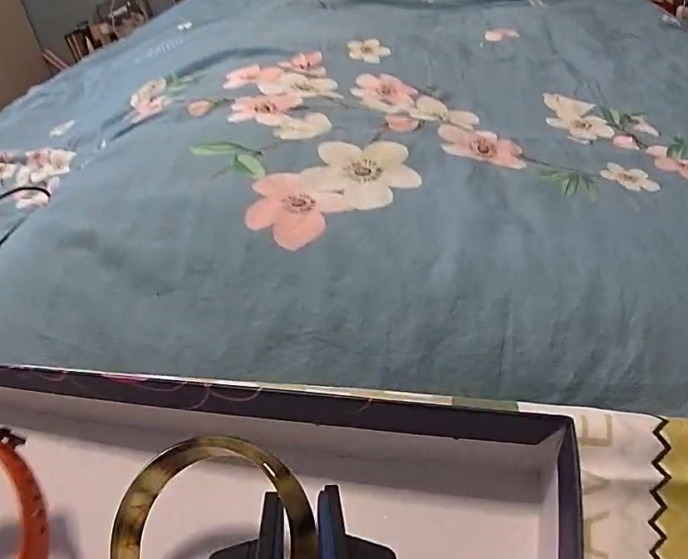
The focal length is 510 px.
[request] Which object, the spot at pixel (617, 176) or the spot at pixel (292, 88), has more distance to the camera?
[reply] The spot at pixel (292, 88)
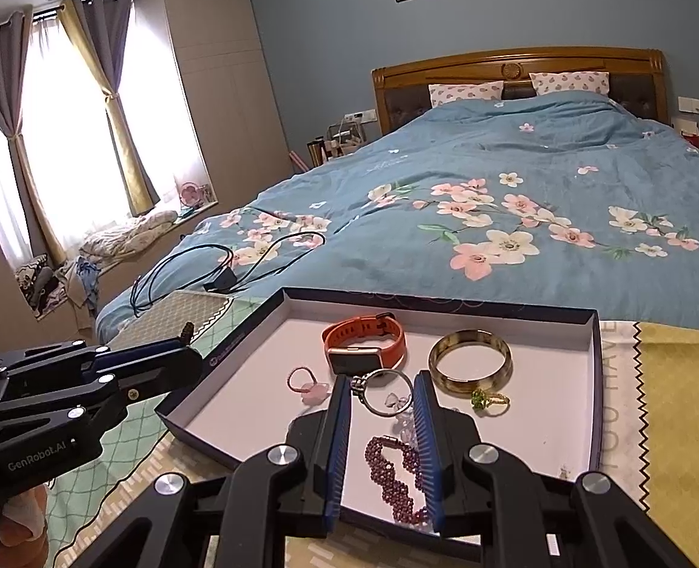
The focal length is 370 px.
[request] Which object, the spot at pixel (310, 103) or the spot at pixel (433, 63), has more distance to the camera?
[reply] The spot at pixel (310, 103)
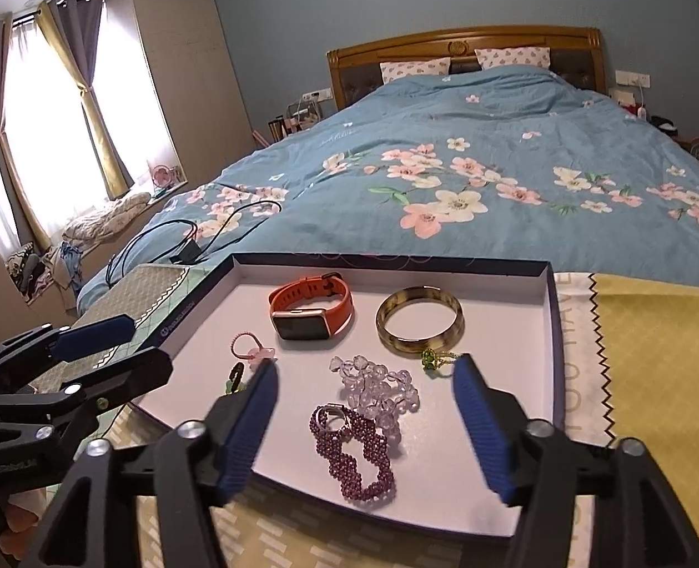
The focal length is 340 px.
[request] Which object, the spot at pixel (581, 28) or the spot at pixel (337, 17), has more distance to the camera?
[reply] The spot at pixel (337, 17)
